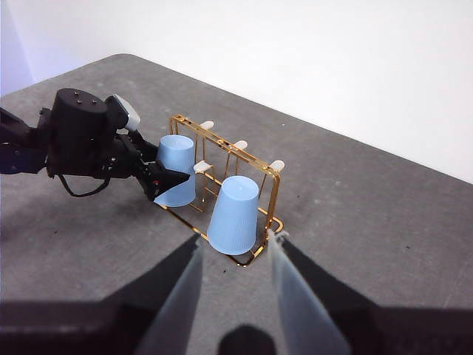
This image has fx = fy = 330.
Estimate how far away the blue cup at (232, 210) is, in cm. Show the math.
Physical size ≈ 12.4 cm
Edge pixels: (229, 254), (235, 176)
Size in pixels = √((235 − 229)² + (254 − 176)²) = 78 px
Distance from the camera = focal length × physical size / size in pixels = 330 × 12.4 / 78 = 52.5 cm
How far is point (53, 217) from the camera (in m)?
0.592
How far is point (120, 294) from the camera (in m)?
0.083
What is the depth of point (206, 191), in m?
0.675
